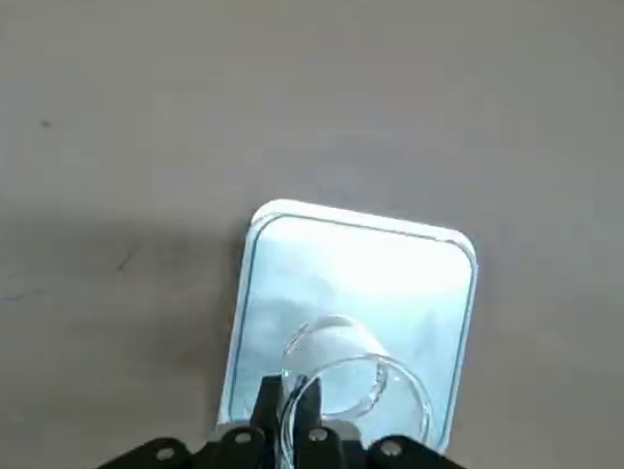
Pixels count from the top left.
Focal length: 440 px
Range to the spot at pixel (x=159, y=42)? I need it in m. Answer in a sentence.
The depth of the spot at pixel (x=159, y=42) is 0.281 metres.
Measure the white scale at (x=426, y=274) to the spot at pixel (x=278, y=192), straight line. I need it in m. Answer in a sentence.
The vector from the white scale at (x=426, y=274) to the spot at pixel (x=278, y=192) has a length of 0.107 metres.
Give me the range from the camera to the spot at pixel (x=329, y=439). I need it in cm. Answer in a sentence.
Measured from the camera, the spot at pixel (x=329, y=439) is 10.5 centimetres away.
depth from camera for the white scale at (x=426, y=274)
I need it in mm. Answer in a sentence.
Looking through the camera, the white scale at (x=426, y=274) is about 269 millimetres away.
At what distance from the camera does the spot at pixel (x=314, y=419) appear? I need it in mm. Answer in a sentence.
Measured from the camera, the spot at pixel (x=314, y=419) is 119 millimetres away.
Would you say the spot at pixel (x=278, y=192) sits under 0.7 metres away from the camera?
yes
